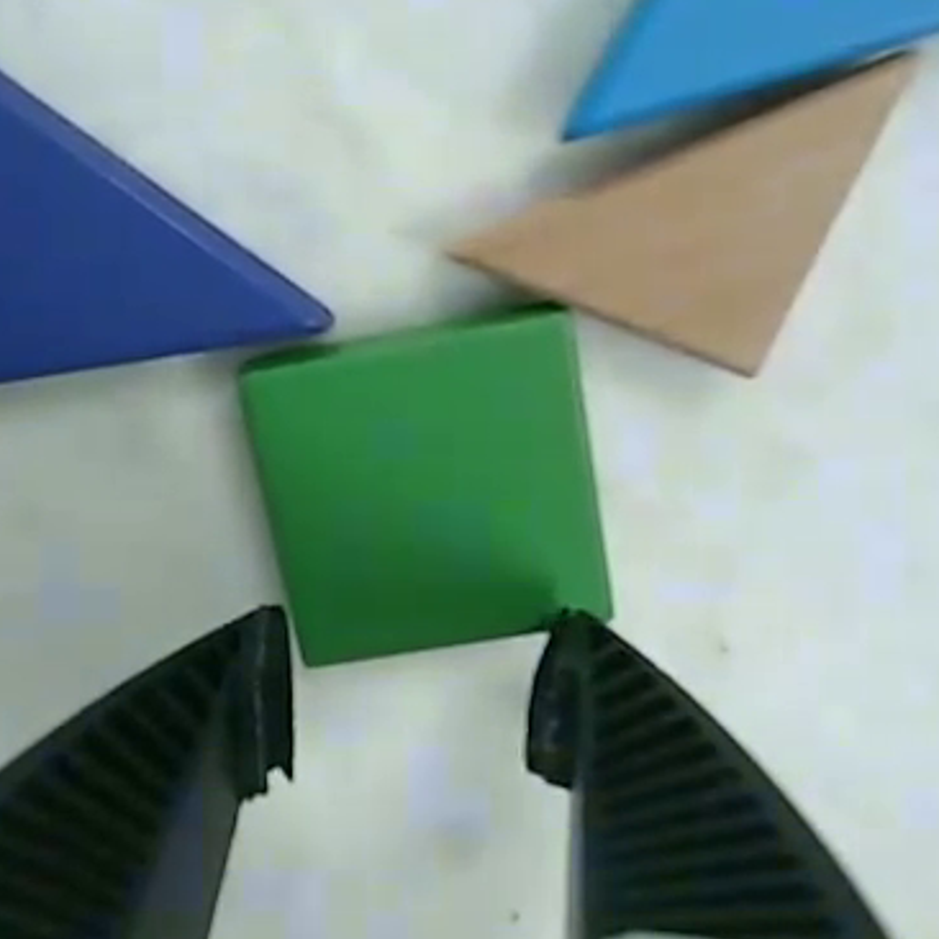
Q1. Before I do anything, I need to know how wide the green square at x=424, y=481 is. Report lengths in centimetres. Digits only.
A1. 3.5

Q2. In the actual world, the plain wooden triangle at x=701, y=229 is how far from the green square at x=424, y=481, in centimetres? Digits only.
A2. 3.7

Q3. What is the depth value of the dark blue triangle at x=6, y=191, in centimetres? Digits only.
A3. 11.6

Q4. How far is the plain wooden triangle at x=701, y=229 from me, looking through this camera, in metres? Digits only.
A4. 0.113

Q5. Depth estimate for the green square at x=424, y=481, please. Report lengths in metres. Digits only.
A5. 0.123

